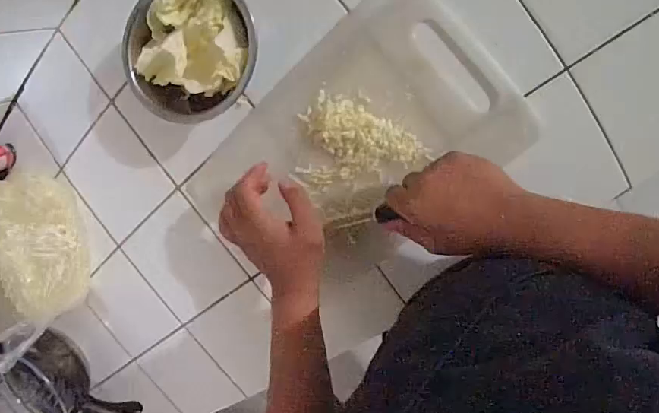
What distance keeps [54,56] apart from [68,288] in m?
0.353

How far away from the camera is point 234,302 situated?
63.2cm

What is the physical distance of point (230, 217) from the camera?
1.681 ft

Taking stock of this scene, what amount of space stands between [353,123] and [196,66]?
0.183m

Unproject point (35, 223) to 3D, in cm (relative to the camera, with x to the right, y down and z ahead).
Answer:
(-41.8, 1.3, 57.1)

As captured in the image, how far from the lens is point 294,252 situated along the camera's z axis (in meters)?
0.484

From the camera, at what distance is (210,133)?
1.842 feet

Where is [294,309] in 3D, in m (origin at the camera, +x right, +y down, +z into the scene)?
(-0.037, 0.110, 0.493)

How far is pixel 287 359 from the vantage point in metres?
0.484

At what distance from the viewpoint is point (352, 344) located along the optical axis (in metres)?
0.577

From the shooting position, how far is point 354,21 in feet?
1.567

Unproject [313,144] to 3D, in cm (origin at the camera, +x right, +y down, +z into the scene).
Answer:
(-1.8, -7.0, 52.6)

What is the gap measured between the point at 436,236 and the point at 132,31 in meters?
0.397

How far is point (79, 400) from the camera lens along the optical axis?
0.717 meters

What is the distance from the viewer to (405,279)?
1.844ft
